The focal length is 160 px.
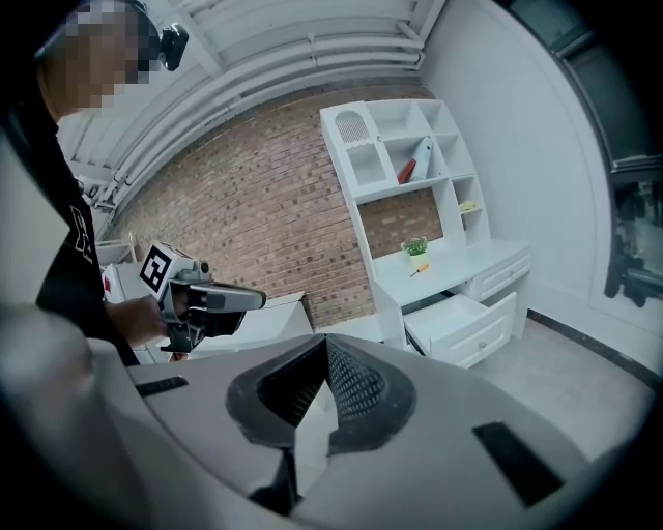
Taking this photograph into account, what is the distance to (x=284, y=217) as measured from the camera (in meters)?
1.192

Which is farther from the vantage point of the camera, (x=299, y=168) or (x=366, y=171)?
(x=299, y=168)

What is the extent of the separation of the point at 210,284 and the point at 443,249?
1.359m

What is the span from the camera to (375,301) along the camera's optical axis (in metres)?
1.135

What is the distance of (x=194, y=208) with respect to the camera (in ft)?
3.911

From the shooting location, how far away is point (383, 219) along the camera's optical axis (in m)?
1.174

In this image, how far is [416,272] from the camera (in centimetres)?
81.3

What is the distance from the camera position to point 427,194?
3.693ft

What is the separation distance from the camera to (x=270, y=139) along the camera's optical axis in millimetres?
1094

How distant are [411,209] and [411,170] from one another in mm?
345

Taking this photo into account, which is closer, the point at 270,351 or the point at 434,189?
the point at 270,351

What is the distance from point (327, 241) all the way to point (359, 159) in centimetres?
62.3

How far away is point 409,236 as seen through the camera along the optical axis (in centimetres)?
118.5

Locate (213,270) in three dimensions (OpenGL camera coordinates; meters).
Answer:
(-1.069, -0.102, -1.271)

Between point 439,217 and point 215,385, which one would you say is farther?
point 439,217

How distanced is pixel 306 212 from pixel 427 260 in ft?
3.038

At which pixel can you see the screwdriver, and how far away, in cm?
(421,268), 82.6 cm

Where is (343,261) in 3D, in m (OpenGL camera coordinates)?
(0.118, -0.012, -1.229)
